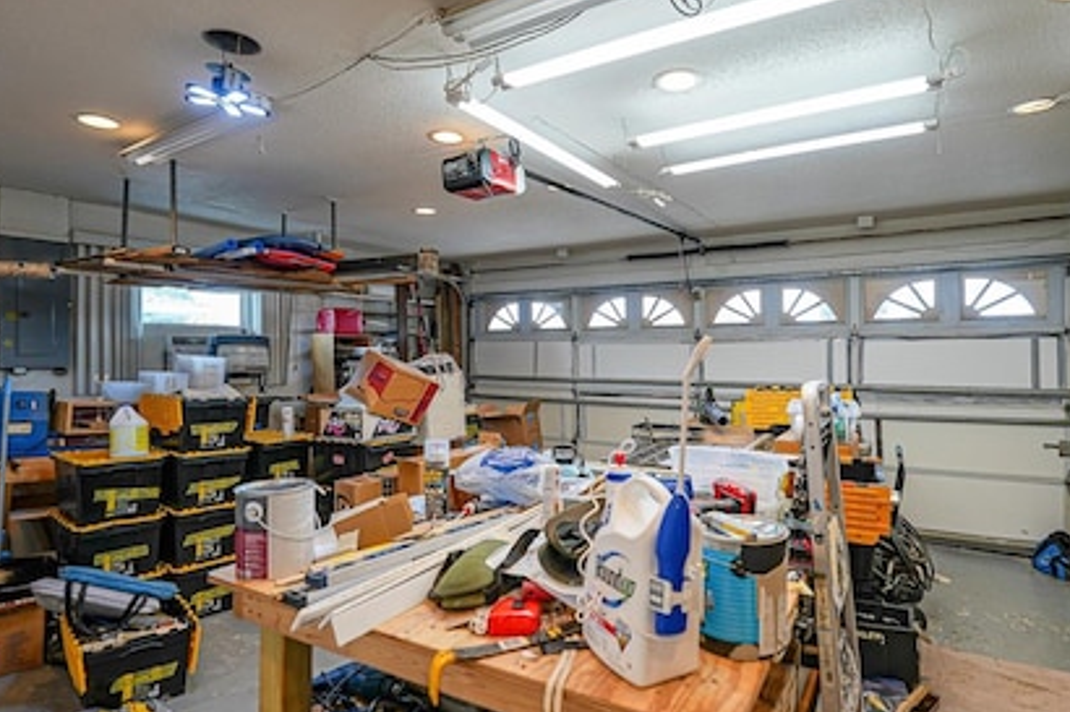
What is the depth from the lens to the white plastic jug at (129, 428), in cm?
344.6
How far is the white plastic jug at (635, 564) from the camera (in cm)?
100.8
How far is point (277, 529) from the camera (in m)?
1.367
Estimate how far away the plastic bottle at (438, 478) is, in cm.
239.6
